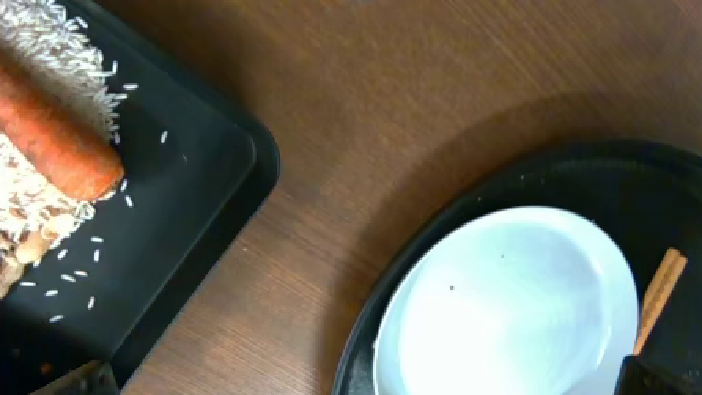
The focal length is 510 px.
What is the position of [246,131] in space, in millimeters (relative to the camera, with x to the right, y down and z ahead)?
(-56, -35, 278)

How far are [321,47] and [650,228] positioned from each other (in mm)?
256

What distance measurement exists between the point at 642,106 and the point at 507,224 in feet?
0.408

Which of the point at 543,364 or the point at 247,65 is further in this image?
the point at 543,364

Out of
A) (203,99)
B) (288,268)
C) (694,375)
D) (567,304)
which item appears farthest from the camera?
(694,375)

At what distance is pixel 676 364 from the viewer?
37.7cm

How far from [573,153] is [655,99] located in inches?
3.00

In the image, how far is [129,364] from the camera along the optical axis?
0.924ft

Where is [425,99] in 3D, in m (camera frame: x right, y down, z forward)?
(0.044, -0.057, 0.299)

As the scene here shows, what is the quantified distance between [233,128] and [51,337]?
15.0 cm

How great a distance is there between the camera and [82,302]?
10.99 inches

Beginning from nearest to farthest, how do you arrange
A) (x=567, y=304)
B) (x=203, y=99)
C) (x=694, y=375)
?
(x=203, y=99) → (x=567, y=304) → (x=694, y=375)

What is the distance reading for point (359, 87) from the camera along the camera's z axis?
0.951 ft

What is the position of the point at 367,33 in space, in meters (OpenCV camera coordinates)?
(0.010, -0.091, 0.285)

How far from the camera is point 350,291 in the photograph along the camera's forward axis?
313 mm

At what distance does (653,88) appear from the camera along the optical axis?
33.1 cm

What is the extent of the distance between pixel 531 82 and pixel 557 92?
0.80 inches

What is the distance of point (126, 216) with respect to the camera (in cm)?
27.5

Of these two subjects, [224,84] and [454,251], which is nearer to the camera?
[224,84]

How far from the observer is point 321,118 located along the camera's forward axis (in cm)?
28.9

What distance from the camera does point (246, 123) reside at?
0.275 m

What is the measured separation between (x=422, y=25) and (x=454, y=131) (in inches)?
2.51

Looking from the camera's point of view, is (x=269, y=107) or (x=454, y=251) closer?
(x=269, y=107)
